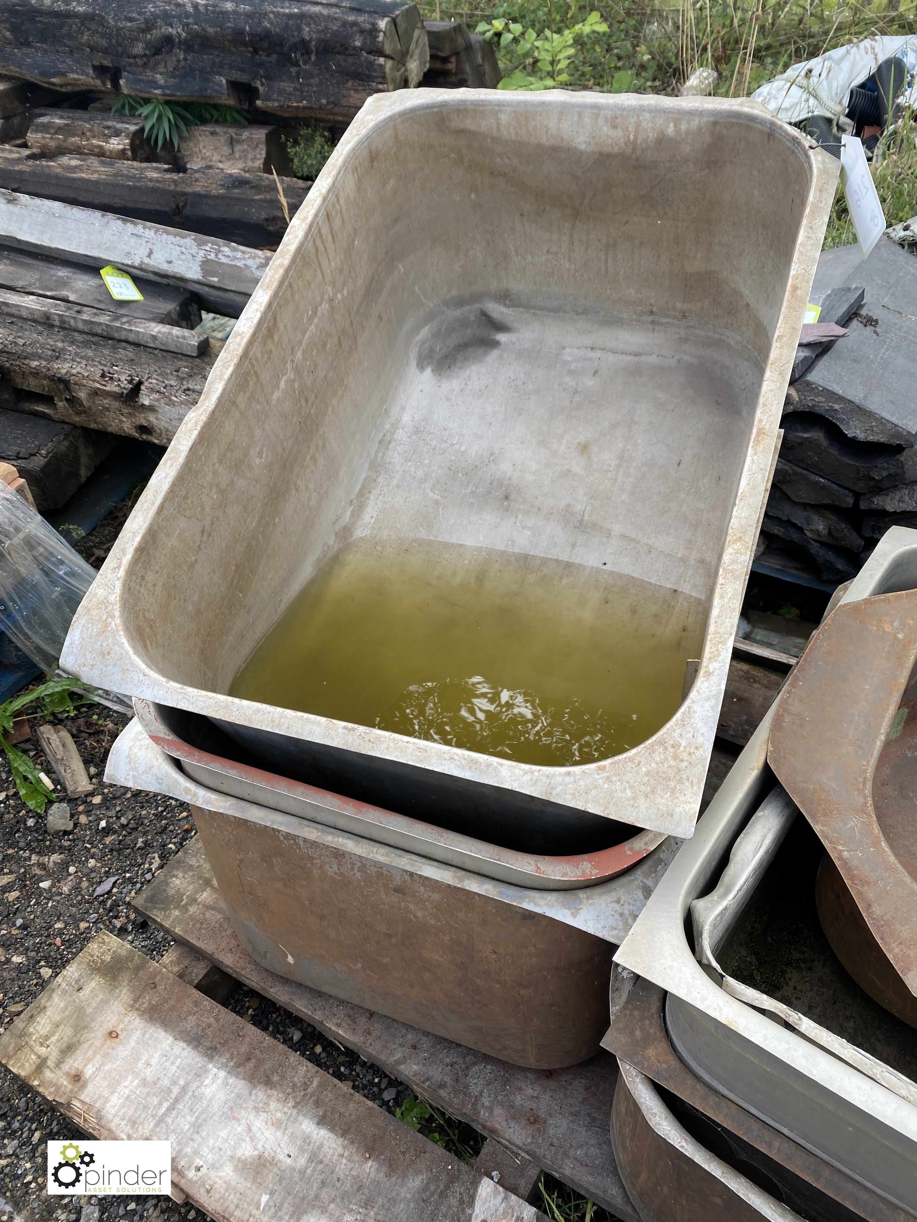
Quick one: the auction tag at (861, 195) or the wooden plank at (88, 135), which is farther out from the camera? the wooden plank
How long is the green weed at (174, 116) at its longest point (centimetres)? approx. 23.1 cm
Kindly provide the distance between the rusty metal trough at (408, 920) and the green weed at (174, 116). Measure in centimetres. approx. 150.1 cm
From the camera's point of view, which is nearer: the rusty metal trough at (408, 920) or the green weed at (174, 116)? the rusty metal trough
